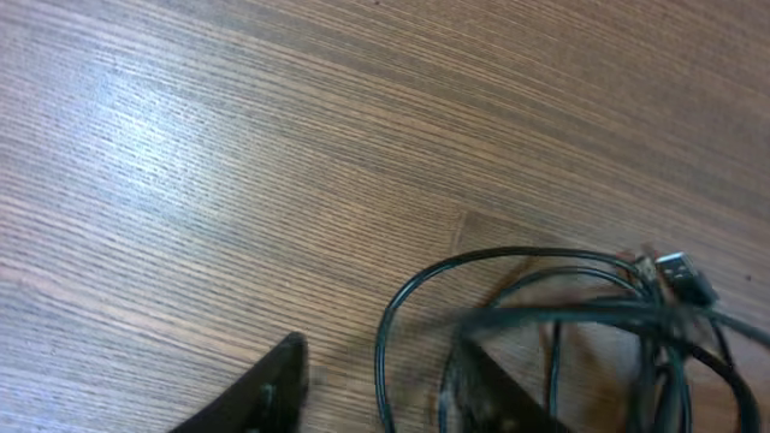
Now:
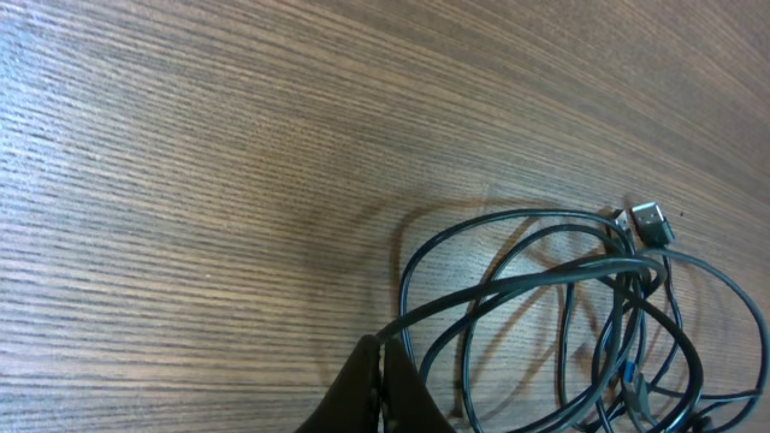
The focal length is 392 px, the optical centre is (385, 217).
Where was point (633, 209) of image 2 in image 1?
[659, 259]
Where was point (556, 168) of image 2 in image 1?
[552, 204]
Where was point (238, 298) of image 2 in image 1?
[216, 277]
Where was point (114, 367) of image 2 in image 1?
[116, 312]
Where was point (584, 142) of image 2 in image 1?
[589, 181]
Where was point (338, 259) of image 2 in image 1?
[306, 258]
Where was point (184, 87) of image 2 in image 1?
[201, 110]
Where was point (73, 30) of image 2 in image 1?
[138, 72]
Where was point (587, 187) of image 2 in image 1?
[595, 228]
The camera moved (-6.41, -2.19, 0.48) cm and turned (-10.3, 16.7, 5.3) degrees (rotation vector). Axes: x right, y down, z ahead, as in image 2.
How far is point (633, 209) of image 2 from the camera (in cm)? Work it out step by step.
Match in image 1: (659, 259)
Lens distortion: small
With the camera's turn undone = (659, 259) rotated by (10.3, -16.7, -5.3) degrees = (514, 170)
Disparity in x = 514 − 633 = -119 px
Pixels from centre = 514 − 385 = 129 px
Depth = (focal length × move right − pixels from centre × move ahead) ÷ disparity = (392 × (-6.41) − 129 × 0.48) ÷ (-119) = (-2512.72 − 61.92) ÷ (-119) = -2574.64 ÷ (-119) = 21.6 cm
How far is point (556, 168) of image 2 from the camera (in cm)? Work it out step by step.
Match in image 1: (552, 204)
Lens distortion: small
With the camera's turn undone = (552, 204) rotated by (10.3, -16.7, -5.3) degrees = (426, 126)
Disparity in x = 426 − 556 = -130 px
Pixels from centre = 426 − 385 = 41 px
Depth = (focal length × move right − pixels from centre × move ahead) ÷ disparity = (392 × (-6.41) − 41 × 0.48) ÷ (-130) = (-2512.72 − 19.68) ÷ (-130) = -2532.4 ÷ (-130) = 19.5 cm
